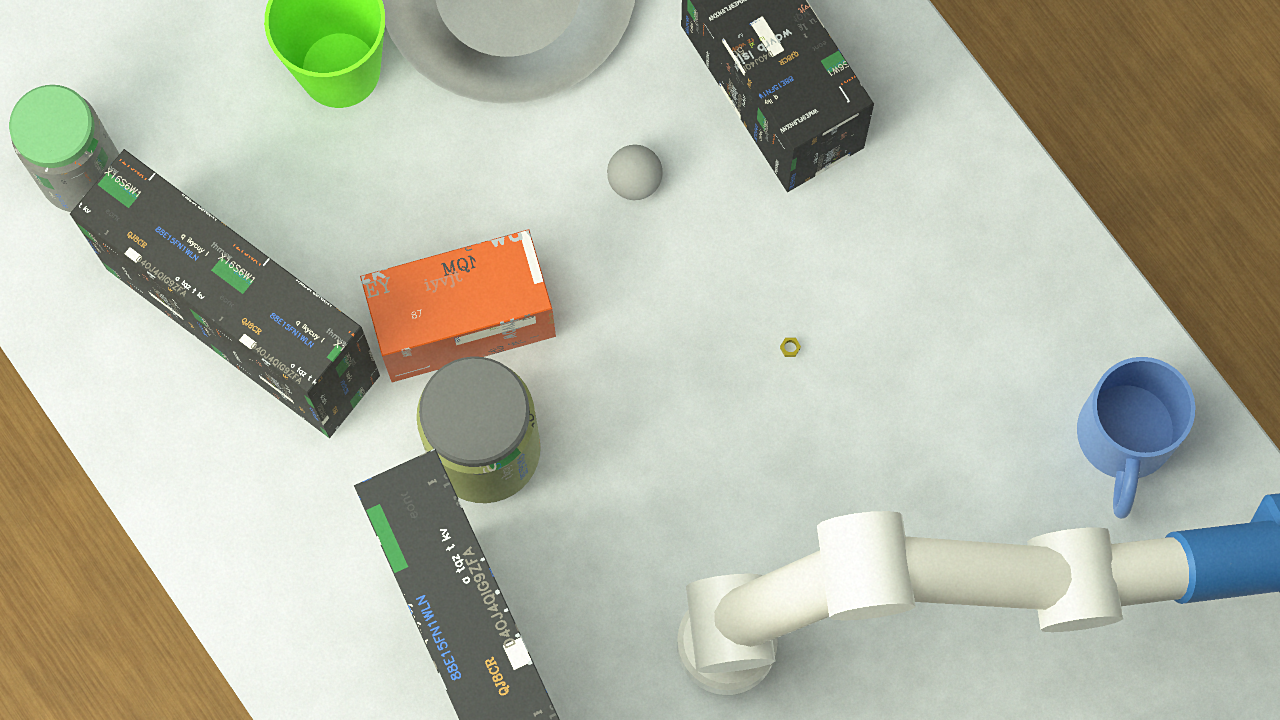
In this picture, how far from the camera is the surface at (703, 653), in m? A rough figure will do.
Approximately 1.9 m.

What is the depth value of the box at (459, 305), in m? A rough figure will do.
About 2.0 m from the camera.

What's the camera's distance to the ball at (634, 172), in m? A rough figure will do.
The depth is 2.1 m.

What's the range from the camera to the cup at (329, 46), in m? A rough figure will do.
2.2 m.

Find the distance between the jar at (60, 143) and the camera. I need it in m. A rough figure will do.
Somewhere near 2.0 m.

